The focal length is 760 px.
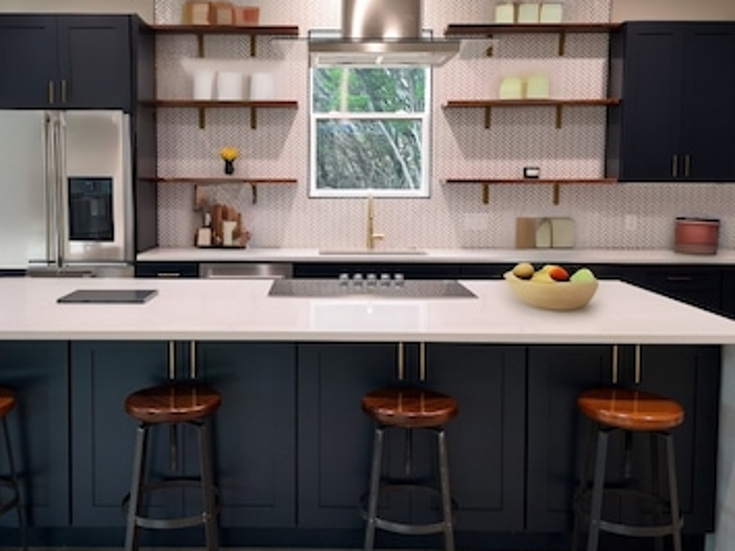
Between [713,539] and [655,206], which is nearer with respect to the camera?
[713,539]

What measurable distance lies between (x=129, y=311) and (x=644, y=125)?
371 centimetres

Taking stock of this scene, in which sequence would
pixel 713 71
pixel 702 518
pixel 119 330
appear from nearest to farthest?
pixel 119 330, pixel 702 518, pixel 713 71

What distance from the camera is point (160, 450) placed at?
2721 mm

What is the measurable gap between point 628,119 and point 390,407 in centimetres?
332

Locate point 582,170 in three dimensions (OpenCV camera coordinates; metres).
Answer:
(1.48, -0.73, 5.35)

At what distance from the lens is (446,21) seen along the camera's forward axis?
5.16 meters

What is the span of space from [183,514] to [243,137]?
3054mm

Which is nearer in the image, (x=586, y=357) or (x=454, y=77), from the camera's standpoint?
(x=586, y=357)

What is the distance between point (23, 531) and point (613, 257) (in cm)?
370

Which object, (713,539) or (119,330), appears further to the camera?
(713,539)

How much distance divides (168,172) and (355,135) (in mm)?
1336

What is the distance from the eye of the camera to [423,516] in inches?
111

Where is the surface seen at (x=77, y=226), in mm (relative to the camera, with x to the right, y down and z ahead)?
(-1766, -295, 4479)

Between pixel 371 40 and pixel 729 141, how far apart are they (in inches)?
121

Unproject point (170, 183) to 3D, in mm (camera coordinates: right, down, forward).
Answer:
(-1365, -638, 5134)

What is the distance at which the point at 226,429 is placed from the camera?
2.75 m

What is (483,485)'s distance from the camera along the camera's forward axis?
283 cm

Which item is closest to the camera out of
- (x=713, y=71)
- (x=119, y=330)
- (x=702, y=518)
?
(x=119, y=330)

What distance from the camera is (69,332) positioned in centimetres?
237

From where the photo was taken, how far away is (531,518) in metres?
2.85

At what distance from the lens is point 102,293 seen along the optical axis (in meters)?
3.06

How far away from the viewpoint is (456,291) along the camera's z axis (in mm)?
3309
